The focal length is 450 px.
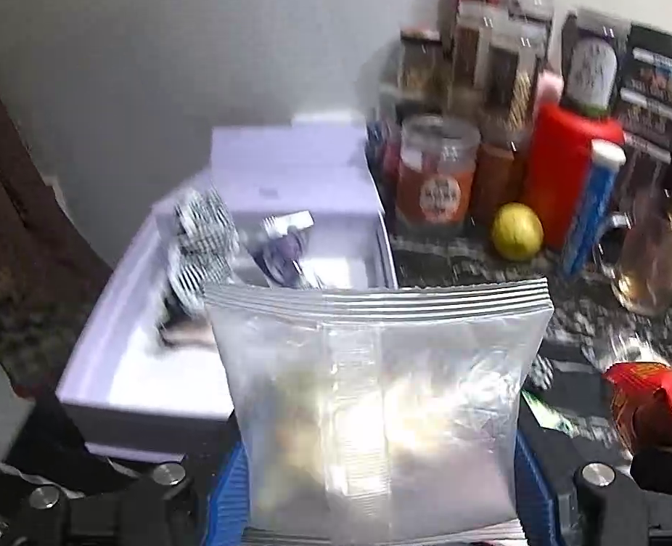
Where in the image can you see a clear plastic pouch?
(381, 404)

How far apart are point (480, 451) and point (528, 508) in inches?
0.71

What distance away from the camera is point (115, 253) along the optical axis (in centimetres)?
90.7

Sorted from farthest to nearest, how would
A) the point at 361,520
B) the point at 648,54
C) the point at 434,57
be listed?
the point at 434,57 > the point at 648,54 > the point at 361,520

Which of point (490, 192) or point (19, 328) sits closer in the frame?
point (490, 192)

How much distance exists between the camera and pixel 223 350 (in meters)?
0.101

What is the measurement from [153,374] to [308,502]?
0.274m

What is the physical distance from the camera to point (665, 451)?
106 mm

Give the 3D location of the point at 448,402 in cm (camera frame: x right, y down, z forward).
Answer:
(2.5, 3.0, 9.6)

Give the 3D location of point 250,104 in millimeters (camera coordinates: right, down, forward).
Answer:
(-141, -267, 669)

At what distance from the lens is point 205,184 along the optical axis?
49.5cm

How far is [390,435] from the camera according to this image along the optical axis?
9.1cm

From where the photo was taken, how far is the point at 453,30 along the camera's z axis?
501 mm

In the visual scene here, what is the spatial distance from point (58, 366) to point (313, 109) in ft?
1.994

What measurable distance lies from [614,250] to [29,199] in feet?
3.253

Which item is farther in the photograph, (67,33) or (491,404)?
(67,33)

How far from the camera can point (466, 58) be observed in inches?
17.96

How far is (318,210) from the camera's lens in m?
0.409
